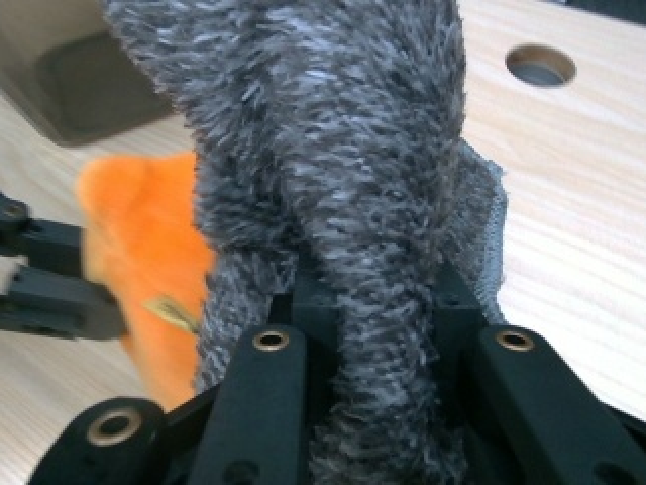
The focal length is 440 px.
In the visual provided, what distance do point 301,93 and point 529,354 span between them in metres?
0.06

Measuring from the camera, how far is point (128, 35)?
84 mm

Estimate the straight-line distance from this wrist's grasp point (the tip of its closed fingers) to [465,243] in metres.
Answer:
0.04

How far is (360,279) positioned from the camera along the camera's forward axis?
3.04 inches

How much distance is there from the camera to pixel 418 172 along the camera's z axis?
0.257 feet

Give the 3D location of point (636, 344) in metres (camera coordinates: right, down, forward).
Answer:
(0.150, 0.049, 0.207)

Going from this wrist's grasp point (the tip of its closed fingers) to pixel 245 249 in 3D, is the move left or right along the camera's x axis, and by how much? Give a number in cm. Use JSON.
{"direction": "left", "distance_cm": 2.7}

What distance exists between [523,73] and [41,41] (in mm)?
311

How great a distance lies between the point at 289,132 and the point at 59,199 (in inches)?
9.66

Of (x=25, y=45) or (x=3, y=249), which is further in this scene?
(x=25, y=45)

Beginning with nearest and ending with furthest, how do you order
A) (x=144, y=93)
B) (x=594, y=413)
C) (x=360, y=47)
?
(x=594, y=413)
(x=360, y=47)
(x=144, y=93)

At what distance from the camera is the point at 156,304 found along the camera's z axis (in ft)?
0.41

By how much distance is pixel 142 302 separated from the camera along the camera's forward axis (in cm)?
12.6

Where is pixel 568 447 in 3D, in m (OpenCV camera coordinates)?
(0.028, 0.023, 0.049)

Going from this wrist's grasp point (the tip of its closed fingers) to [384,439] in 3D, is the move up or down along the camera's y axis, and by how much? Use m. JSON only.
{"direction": "down", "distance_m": 0.029}

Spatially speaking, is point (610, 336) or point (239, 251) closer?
point (239, 251)

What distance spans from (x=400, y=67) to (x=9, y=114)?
340mm

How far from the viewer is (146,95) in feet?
0.93

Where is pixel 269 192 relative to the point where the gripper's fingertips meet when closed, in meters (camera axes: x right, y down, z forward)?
(-0.021, -0.017, -0.021)

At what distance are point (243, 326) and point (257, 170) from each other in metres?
0.03

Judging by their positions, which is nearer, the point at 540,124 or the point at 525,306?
the point at 525,306

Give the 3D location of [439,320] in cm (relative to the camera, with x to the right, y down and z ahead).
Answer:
(2.0, 1.4, 7.7)

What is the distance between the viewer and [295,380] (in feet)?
0.20

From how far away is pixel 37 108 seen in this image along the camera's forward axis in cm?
25.9

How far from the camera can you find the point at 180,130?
29.4cm

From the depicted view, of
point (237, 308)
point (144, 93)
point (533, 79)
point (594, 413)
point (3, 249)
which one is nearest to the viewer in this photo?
point (594, 413)

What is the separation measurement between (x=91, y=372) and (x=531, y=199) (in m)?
0.25
